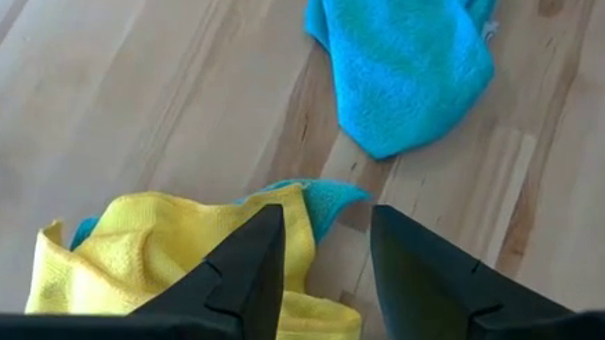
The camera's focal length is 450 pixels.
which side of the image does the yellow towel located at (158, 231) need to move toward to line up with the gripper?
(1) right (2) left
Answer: (1) right
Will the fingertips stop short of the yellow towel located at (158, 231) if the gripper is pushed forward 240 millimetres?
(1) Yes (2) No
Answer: (2) No
